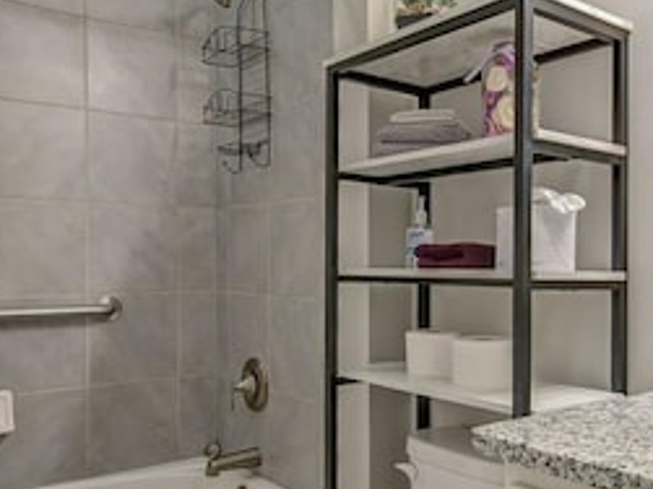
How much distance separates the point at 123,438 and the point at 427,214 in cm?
128

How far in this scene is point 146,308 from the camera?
8.51ft

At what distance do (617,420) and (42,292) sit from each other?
1851mm

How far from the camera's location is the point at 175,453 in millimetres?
2609

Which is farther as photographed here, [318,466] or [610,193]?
[318,466]

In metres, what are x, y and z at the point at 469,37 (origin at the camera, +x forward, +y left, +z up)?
(1.61, -0.31, 0.42)

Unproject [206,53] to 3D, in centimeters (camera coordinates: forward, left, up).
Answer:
(275, 38, 63)

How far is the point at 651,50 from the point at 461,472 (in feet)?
3.02

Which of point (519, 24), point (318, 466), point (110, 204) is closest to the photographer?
point (519, 24)

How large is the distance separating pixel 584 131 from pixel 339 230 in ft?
2.24

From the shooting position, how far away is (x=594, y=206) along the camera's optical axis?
1.56 meters

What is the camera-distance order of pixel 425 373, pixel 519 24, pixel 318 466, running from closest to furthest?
pixel 519 24, pixel 425 373, pixel 318 466

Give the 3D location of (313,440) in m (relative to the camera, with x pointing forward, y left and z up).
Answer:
(2.16, 0.03, -0.57)

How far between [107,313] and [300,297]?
66 centimetres

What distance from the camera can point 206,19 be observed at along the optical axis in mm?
2774

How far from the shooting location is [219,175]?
2.74 metres

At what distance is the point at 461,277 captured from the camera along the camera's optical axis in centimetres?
145

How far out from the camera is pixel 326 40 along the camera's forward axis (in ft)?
7.13

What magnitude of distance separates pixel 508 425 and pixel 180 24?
2051 millimetres

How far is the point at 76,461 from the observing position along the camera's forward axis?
2.43 m

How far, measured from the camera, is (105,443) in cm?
248

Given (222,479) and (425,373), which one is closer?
(425,373)

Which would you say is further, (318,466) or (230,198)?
(230,198)
